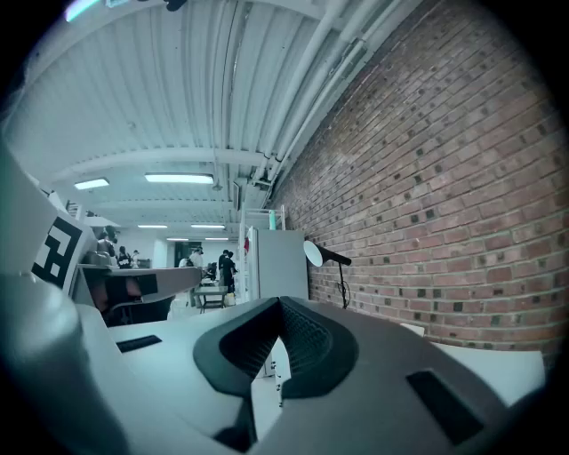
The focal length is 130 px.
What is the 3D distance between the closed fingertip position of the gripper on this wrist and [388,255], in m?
0.77

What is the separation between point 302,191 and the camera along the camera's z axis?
154.9 cm

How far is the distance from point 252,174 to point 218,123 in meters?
1.14

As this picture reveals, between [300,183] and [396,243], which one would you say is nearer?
[396,243]

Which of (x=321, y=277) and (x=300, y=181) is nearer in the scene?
(x=321, y=277)

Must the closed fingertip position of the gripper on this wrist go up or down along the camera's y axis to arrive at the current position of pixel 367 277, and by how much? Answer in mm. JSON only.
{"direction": "down", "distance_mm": 243}

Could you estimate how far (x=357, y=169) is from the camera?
2.646 feet

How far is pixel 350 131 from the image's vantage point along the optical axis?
820 millimetres

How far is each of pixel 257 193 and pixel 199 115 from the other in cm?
162.4

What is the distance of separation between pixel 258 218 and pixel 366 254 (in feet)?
5.08

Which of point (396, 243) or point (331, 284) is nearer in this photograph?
point (396, 243)

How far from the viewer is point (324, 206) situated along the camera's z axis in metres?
1.16

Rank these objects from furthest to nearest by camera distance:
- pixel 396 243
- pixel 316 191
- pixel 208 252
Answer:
pixel 208 252 → pixel 316 191 → pixel 396 243

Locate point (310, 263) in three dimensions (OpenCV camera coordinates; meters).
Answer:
(0.278, 0.347, 1.348)

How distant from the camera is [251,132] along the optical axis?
5.217 ft

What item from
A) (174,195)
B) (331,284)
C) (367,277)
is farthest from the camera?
(174,195)

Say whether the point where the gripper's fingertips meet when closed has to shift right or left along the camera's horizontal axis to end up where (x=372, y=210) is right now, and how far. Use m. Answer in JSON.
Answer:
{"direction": "right", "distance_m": 0.541}

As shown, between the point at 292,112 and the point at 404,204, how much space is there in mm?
1399

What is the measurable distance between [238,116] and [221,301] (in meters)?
2.97

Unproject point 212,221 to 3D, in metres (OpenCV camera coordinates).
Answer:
(-2.381, -0.277, 4.211)

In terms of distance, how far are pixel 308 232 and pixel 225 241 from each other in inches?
153.80

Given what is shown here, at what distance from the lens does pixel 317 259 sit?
2.257 ft

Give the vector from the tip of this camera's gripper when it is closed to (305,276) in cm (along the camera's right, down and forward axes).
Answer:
(21.8, 40.6, 115.8)

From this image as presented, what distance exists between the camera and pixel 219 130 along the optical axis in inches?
56.52

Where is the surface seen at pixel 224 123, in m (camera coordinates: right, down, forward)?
(-0.750, -1.356, 1.357)

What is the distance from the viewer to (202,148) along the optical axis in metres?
1.62

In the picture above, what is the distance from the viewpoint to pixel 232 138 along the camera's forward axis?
5.377ft
